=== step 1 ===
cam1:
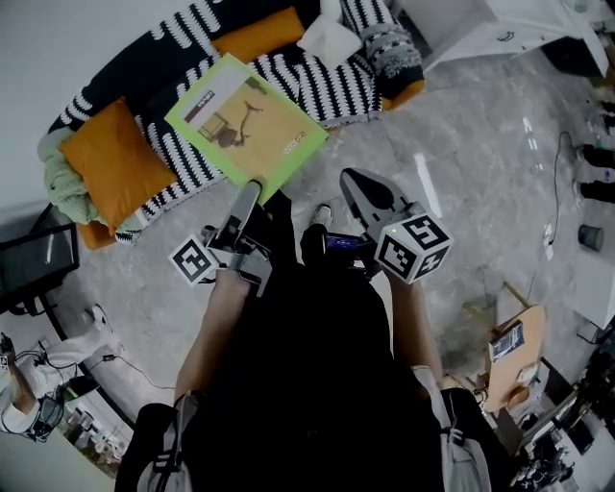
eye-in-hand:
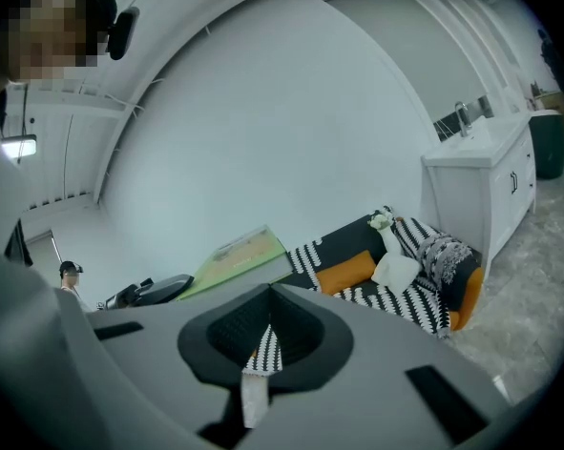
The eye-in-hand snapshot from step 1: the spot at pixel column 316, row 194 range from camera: 68.2 cm
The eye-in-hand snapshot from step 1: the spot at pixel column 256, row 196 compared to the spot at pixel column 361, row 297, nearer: the spot at pixel column 361, row 297
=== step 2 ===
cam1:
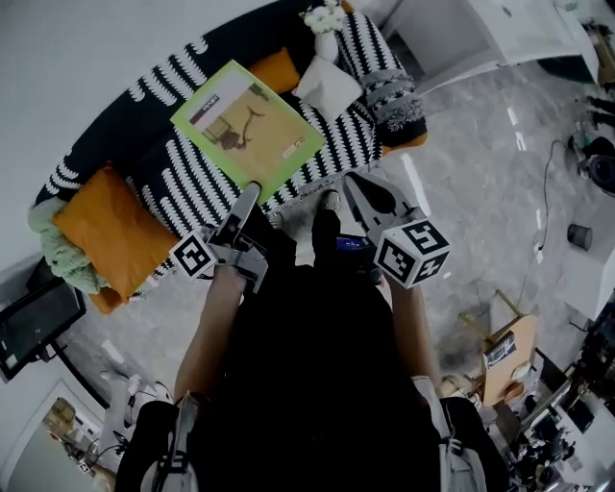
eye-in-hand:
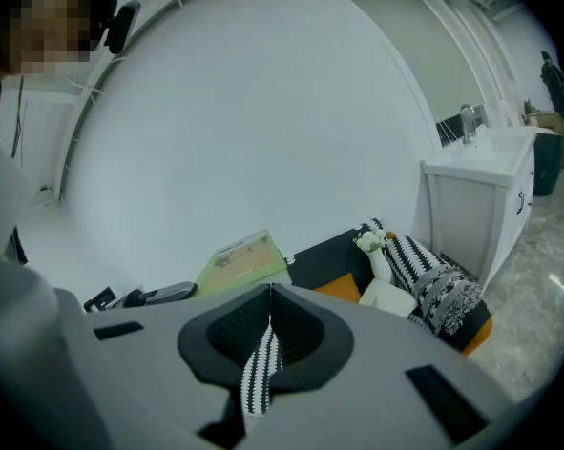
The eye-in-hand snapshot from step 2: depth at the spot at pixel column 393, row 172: 60.4 cm
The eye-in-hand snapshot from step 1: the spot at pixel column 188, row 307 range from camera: 6.5 cm
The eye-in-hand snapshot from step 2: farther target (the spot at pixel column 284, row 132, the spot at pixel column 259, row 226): the spot at pixel column 259, row 226
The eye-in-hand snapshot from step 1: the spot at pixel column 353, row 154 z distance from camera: 60.0 cm
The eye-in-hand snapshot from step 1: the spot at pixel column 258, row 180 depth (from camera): 70.4 cm
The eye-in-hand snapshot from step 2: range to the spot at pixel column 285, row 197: 70.7 cm
